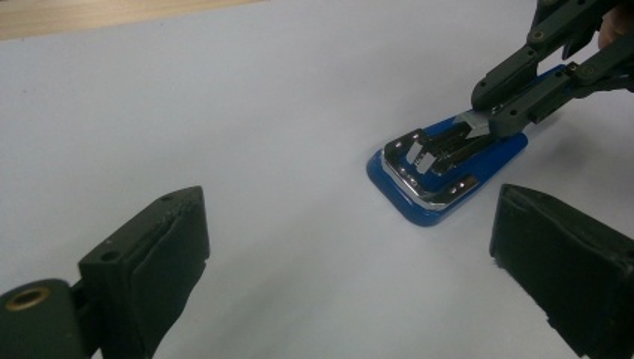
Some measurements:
Which is the far one, the point at (23, 299) or the blue stapler? Answer "n/a" if you can't see it.
blue stapler
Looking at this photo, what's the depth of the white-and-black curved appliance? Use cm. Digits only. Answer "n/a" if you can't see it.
n/a
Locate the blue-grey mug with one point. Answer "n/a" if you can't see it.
n/a
how far is it the point at (555, 89) to the point at (533, 323)
Use cm. Digits only.
12.0
